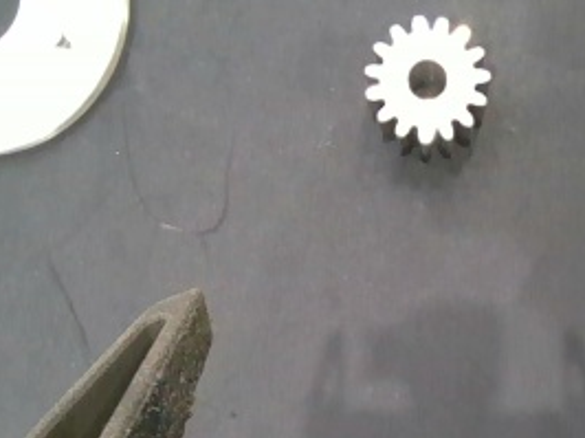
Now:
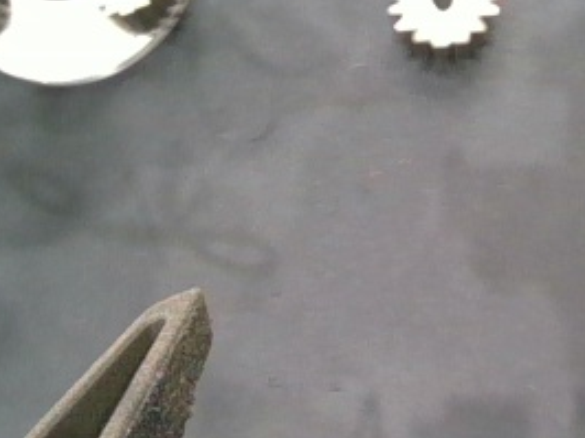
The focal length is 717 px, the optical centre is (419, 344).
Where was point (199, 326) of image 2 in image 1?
on the gripper
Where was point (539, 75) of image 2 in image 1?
[538, 163]
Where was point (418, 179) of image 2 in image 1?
[398, 284]
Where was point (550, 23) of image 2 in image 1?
[552, 99]
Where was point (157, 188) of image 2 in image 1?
[91, 288]
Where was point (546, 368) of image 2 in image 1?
out of view
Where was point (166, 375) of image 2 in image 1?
on the gripper
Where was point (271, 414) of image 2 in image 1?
out of view
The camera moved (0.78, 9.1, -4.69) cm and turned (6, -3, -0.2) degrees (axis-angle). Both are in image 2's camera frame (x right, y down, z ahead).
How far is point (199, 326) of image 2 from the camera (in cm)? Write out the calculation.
Same point in image 1: it moves with the camera, so can't triangulate
Depth ≈ 12.3 cm
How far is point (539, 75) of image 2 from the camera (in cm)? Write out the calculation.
Same point in image 1: (538, 163)
Lens distortion: small
Corrected for the turn = (538, 163) rotated by (-6, 3, 0.2) degrees = (575, 240)
Disparity in y = 240 - 75 = 165 px
Pixels from centre = 240 - 344 = -104 px
Depth = (focal length * move down - pixels from centre * move ahead) / disparity = (717 * 9.1 - (-104) * (-4.69)) / 165 = (6524.7 - 487.76) / 165 = 6036.94 / 165 = 36.6 cm
